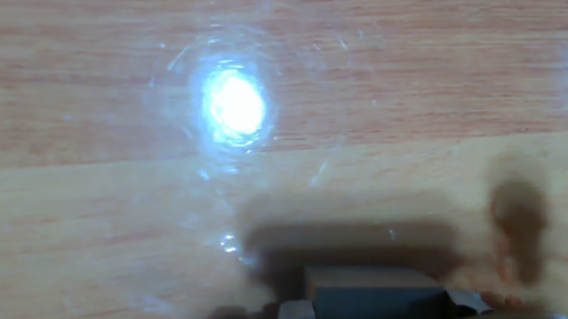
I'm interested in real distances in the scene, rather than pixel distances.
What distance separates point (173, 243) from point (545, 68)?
0.186 meters

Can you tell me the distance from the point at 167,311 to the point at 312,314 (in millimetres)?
94

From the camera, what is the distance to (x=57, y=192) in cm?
23.5

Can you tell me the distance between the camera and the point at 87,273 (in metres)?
0.236

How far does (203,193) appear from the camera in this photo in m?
0.240

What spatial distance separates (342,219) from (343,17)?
9.0 centimetres

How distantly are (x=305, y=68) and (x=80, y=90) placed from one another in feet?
0.321

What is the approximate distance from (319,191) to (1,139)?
0.454ft

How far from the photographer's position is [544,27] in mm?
254

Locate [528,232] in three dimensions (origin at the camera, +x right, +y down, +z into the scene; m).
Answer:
(0.112, 0.034, 0.251)

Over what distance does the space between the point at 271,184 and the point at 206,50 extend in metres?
0.065

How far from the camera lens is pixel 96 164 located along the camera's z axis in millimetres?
237

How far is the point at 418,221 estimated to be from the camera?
0.811 ft

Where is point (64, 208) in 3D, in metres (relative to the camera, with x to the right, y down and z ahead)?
(-0.095, 0.021, 0.236)

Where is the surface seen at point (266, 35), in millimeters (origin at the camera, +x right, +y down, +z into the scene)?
(-8, -54, 244)

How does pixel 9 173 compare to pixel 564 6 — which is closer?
pixel 9 173

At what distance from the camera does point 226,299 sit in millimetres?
240

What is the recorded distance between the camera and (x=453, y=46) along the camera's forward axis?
0.250 metres

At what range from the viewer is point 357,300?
0.567 feet
